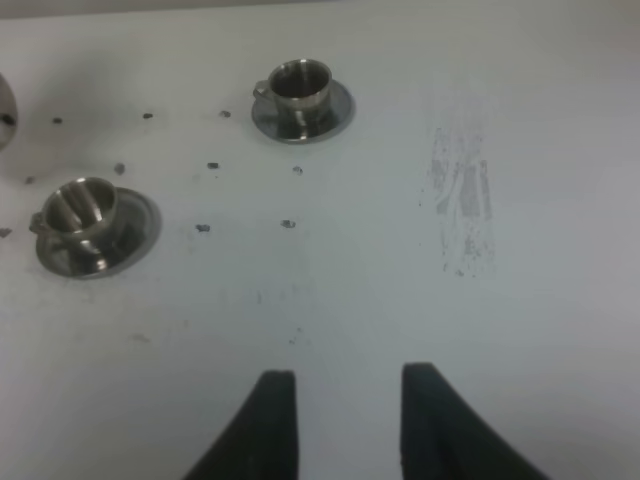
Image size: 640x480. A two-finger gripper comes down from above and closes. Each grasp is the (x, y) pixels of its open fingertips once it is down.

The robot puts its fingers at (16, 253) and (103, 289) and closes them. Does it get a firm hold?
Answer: No

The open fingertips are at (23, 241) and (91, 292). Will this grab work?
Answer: No

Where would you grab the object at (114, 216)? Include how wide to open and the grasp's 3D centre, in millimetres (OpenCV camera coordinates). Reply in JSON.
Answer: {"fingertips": [[43, 266], [148, 214]], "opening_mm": 88, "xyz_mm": [-174, -3, 480]}

